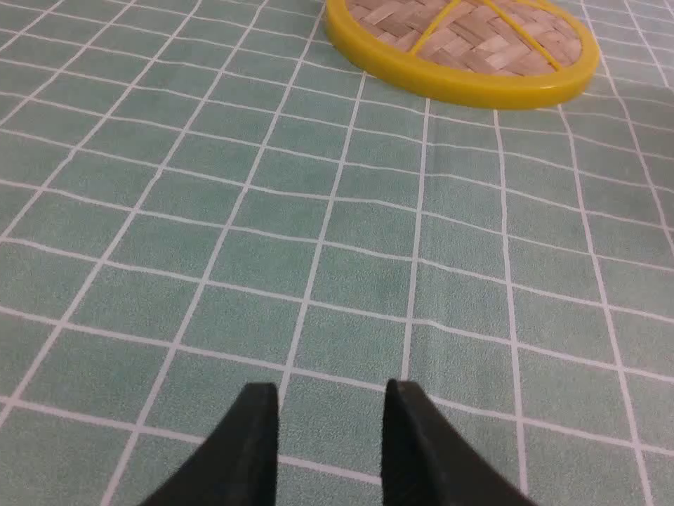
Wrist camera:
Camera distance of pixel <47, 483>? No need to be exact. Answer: The depth is 0.21 m.
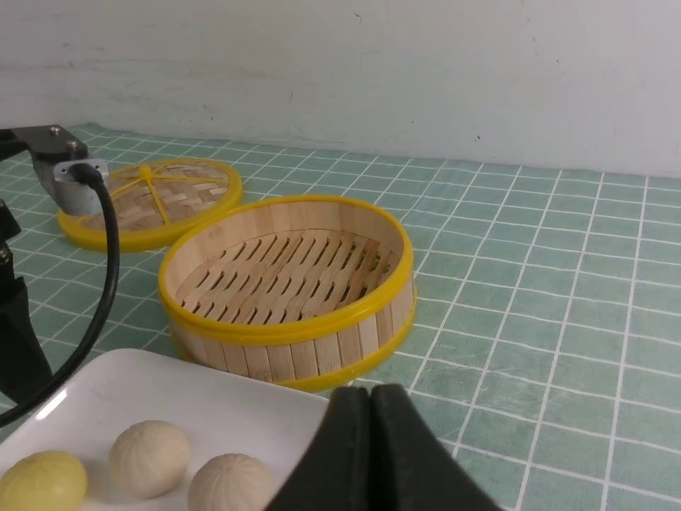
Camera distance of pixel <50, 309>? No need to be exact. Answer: The depth is 0.67 m.
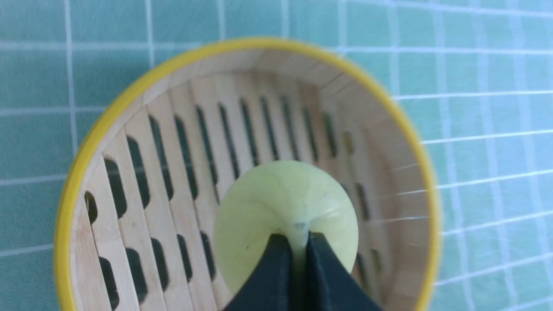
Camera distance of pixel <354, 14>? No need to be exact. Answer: The depth is 0.33 m.
